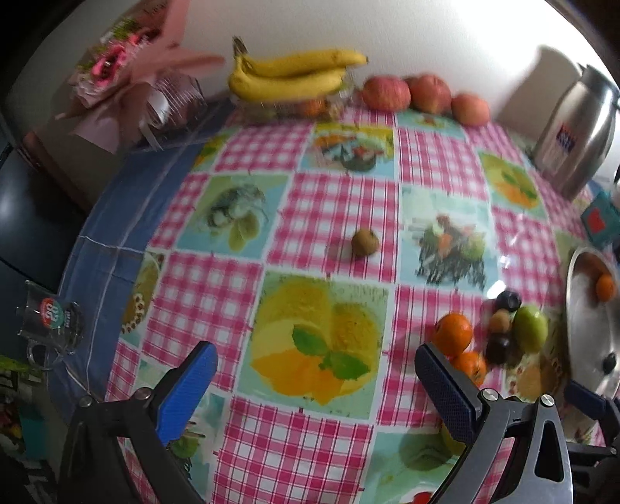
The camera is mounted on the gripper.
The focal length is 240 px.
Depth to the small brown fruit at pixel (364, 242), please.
20.0 cm.
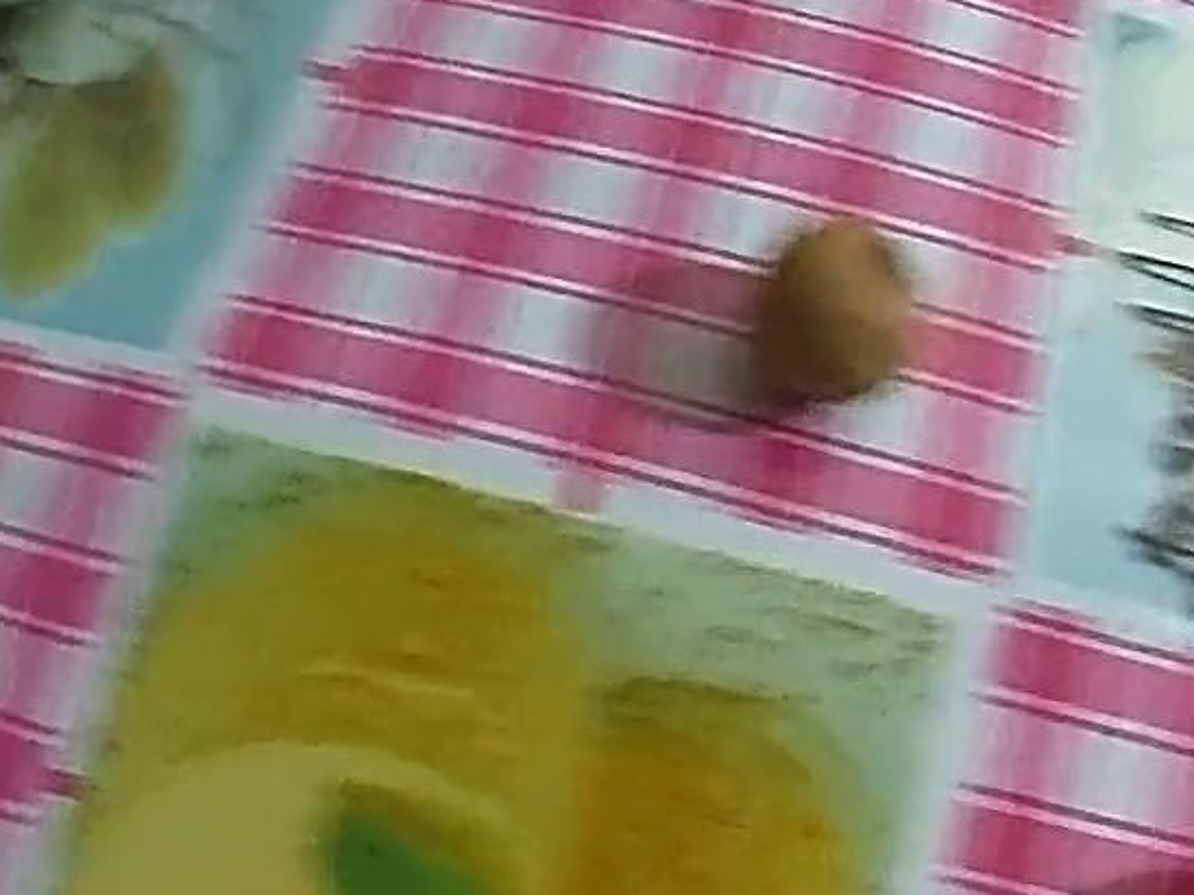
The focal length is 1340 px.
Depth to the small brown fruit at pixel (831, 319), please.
17.6 cm.
